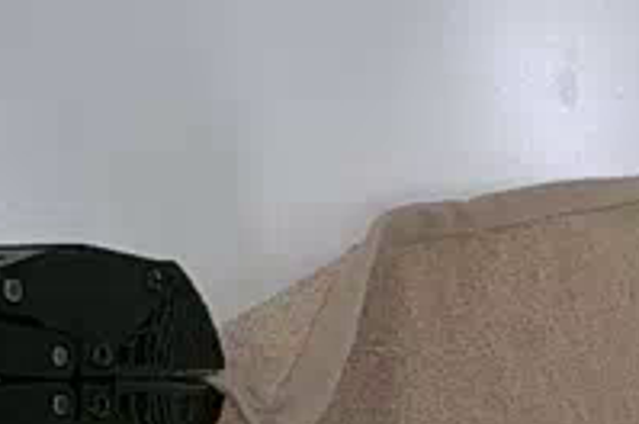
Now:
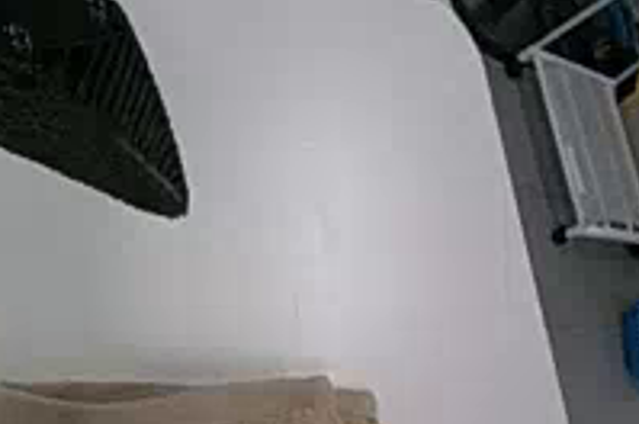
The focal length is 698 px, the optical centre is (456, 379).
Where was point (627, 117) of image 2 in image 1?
out of view
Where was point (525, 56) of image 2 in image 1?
out of view
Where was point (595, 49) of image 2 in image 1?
out of view
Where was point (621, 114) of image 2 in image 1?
out of view
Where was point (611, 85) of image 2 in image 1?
out of view
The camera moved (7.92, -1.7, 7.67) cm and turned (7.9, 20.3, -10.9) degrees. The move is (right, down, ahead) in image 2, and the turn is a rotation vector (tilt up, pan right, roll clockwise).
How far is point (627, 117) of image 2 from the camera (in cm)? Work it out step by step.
Match in image 1: out of view, so can't triangulate
Depth by eye ≈ 217.2 cm
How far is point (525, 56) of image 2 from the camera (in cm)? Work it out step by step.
Match in image 1: out of view, so can't triangulate
Depth by eye ≈ 193.7 cm
